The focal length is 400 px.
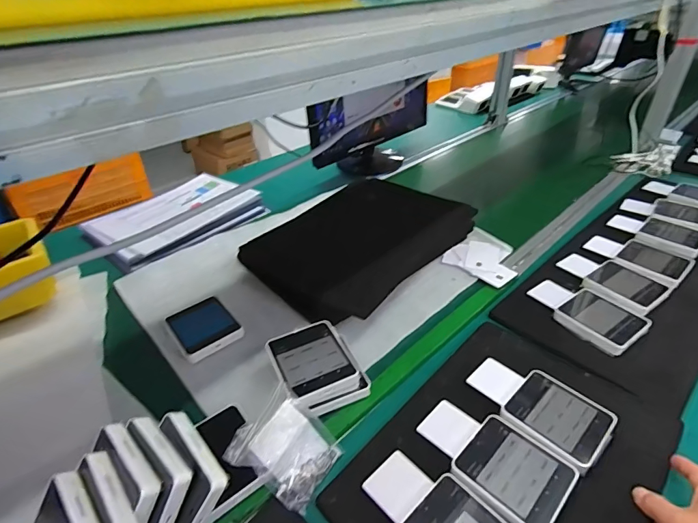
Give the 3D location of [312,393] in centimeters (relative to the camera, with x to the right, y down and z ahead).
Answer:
(-4.0, 14.4, 43.7)

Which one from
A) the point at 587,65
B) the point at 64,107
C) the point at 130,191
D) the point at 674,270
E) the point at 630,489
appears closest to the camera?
the point at 64,107

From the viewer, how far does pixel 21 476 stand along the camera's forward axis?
40.9cm

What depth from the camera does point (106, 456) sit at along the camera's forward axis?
0.366m

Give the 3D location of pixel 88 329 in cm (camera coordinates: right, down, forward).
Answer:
(-36.1, 9.4, 55.7)

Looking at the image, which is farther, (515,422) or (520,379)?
(520,379)

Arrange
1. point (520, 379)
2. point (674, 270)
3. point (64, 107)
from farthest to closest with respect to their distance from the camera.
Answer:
1. point (674, 270)
2. point (520, 379)
3. point (64, 107)

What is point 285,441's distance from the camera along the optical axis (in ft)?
1.350

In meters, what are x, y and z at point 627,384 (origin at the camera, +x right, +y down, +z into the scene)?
(0.345, 0.152, 0.498)

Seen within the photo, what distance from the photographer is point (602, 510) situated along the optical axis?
0.380 meters

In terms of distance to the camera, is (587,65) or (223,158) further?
(223,158)

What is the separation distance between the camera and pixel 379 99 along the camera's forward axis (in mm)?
1013

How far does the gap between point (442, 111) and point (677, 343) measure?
3.703 feet

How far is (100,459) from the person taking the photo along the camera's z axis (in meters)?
0.361

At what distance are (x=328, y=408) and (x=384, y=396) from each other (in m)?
0.074

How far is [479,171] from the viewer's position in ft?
4.641

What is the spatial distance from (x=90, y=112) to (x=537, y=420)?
0.491 m

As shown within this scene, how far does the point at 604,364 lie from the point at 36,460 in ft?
2.191

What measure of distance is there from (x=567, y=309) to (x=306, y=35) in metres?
0.528

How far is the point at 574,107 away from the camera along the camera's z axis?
1797mm

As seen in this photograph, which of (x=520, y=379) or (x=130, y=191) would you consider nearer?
(x=520, y=379)

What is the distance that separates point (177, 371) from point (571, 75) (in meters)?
1.930

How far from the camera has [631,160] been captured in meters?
1.048
